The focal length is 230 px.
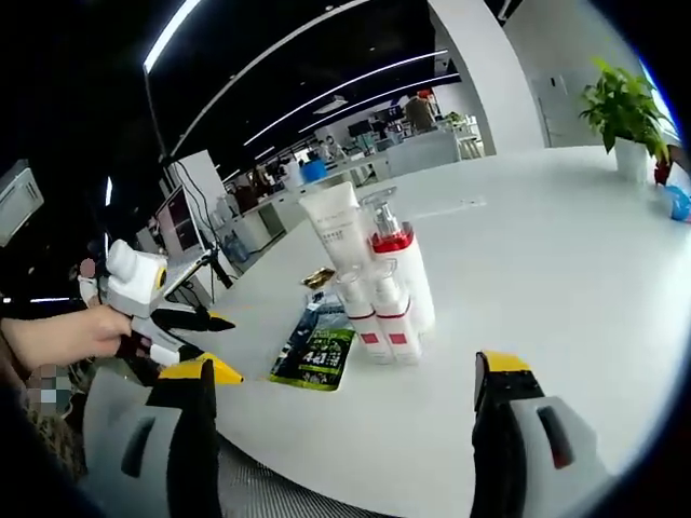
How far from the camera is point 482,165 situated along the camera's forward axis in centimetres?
74.1

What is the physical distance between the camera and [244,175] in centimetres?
483.8

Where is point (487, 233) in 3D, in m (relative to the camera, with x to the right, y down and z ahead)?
(0.264, -0.045, 0.357)

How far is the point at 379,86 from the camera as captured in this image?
4.305m

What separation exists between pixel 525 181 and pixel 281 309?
2.348 ft

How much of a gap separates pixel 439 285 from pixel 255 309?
38.0 centimetres

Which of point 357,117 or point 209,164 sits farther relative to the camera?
point 357,117

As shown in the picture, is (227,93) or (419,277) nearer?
(419,277)

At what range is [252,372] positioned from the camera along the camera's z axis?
293 millimetres

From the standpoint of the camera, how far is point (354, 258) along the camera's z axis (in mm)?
229

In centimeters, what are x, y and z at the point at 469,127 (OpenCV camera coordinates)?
(251.5, -262.4, 351.2)

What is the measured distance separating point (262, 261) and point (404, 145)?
38.72 inches

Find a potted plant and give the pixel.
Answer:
(624, 113)

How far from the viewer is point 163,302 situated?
0.734 ft

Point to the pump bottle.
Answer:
(402, 270)

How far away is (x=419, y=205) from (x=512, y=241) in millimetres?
335

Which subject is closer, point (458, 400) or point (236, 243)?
point (458, 400)

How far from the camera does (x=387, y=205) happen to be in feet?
0.641

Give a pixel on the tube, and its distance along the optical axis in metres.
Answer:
(337, 227), 0.220 metres

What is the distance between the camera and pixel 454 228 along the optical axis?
0.424 metres
